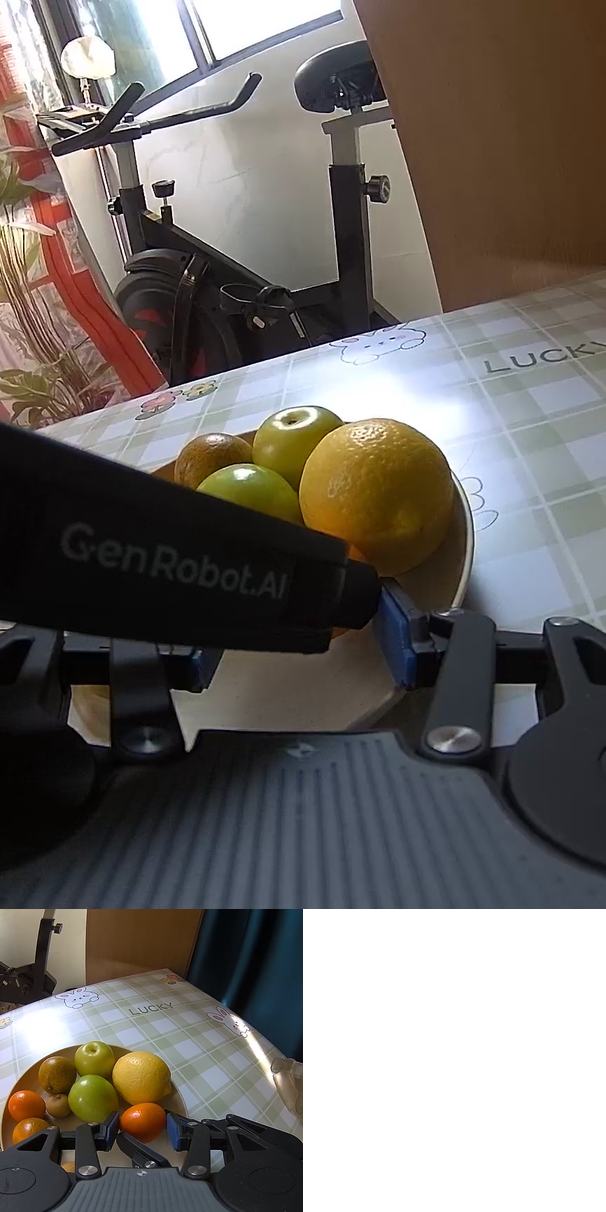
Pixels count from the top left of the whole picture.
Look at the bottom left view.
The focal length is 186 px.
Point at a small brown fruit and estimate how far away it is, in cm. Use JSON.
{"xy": [58, 1105], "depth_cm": 15.9}
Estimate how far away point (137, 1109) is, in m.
0.138
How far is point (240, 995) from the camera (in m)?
0.419
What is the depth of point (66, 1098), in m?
0.167
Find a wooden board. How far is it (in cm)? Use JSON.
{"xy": [141, 938], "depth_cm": 40.5}
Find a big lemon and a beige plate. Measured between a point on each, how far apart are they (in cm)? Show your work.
Big lemon: pixel (141, 1078), depth ~ 16.4 cm
Beige plate: pixel (22, 1075), depth ~ 17.2 cm
Gap in the image plane ~ 13.1 cm
Depth gap = 17.2 - 16.4 = 0.8 cm
Distance = sqrt(gap in the image plane**2 + depth gap**2) = sqrt(13.1**2 + 0.8**2) = 13.1 cm
